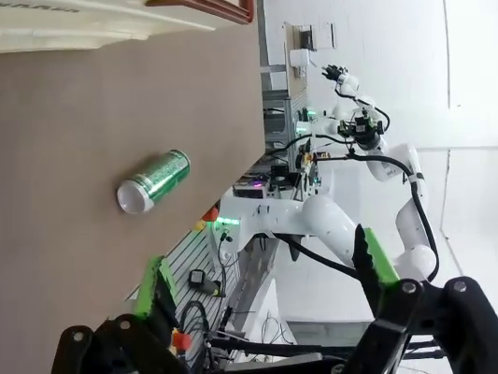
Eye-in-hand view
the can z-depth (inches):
16.9
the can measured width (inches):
2.0
